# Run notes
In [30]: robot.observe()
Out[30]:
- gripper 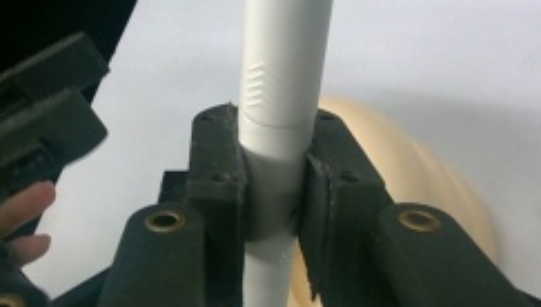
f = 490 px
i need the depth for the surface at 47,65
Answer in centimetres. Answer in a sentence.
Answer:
The estimated depth of the surface at 47,65 from the camera is 21.0 centimetres.
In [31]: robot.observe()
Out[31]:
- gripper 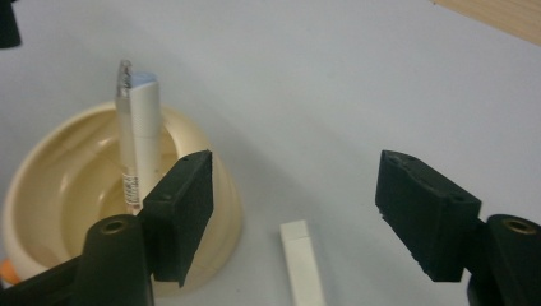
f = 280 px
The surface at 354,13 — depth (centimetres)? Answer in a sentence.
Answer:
Relative to the camera, the surface at 354,13 sits at a depth of 28.8 centimetres.
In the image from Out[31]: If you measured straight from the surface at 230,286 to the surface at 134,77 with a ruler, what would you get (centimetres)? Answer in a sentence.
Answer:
The surface at 230,286 and the surface at 134,77 sit about 14.7 centimetres from each other.
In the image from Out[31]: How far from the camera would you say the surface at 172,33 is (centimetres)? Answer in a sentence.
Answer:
The camera is separated from the surface at 172,33 by 30.1 centimetres.
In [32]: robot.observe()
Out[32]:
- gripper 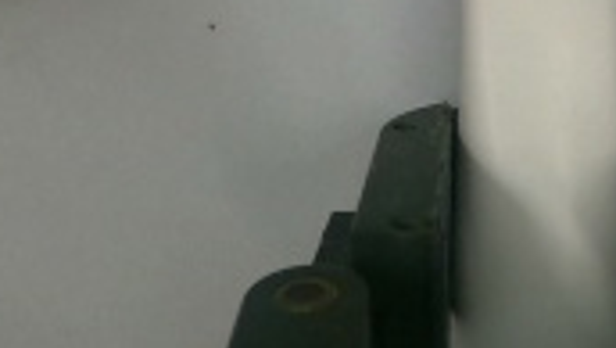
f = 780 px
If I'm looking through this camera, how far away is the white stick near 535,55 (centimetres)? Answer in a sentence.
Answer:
The camera is separated from the white stick near 535,55 by 7.8 centimetres.
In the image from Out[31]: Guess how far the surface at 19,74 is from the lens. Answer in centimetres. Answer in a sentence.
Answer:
Relative to the camera, the surface at 19,74 sits at a depth of 29.5 centimetres.
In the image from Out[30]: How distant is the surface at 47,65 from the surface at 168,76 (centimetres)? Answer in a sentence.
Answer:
The segment joining the surface at 168,76 and the surface at 47,65 has a length of 22.3 centimetres.
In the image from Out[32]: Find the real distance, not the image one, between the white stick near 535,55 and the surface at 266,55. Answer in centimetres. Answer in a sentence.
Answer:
The estimated distance from the surface at 266,55 to the white stick near 535,55 is 4.6 centimetres.
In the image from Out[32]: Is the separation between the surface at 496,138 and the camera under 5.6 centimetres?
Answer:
No.
